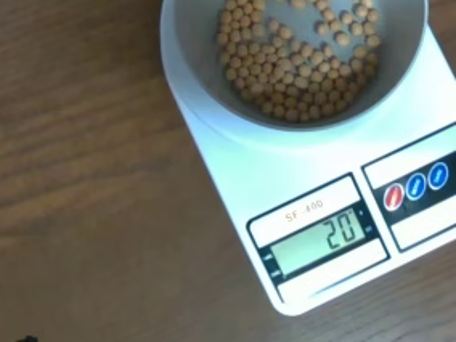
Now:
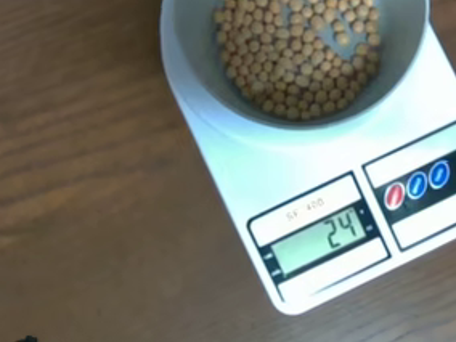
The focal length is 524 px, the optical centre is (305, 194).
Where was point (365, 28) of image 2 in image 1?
[363, 29]
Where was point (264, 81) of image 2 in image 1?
[263, 82]
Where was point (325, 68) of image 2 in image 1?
[323, 69]
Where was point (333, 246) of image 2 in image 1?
[332, 247]
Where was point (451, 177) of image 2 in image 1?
[450, 178]
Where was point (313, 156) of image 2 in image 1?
[312, 157]
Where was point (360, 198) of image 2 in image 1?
[359, 199]
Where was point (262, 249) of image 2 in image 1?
[261, 250]
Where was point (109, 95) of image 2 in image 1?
[109, 96]
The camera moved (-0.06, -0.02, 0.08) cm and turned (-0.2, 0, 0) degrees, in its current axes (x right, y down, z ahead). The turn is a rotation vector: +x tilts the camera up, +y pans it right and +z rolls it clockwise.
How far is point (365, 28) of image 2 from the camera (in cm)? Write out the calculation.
In image 1: (363, 29)
Lens distortion: small
Without the rotation = (363, 29) rotated by (0.2, 0, 0) degrees = (363, 27)
Parallax in x = 363 - 365 = -2 px, too small to triangulate
Depth: about 28.0 cm
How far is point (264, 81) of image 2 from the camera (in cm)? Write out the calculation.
In image 1: (263, 82)
Lens distortion: small
Without the rotation = (263, 82) rotated by (0.2, 0, 0) degrees = (263, 80)
Parallax in x = 263 - 264 = -1 px, too small to triangulate
Depth: about 27.5 cm
